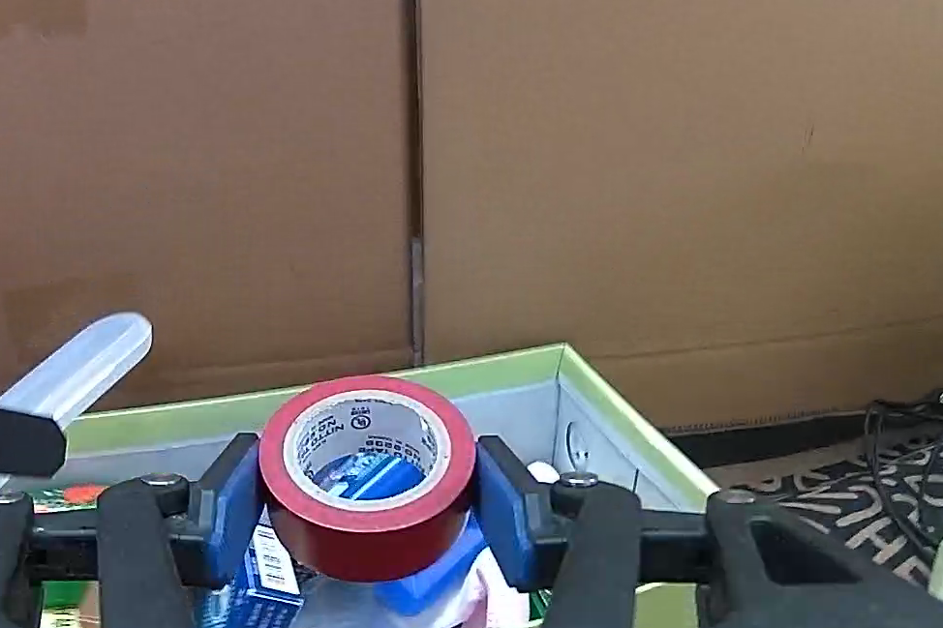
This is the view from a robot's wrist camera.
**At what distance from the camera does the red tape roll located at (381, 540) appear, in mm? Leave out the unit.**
117

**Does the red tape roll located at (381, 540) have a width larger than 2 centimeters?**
Yes

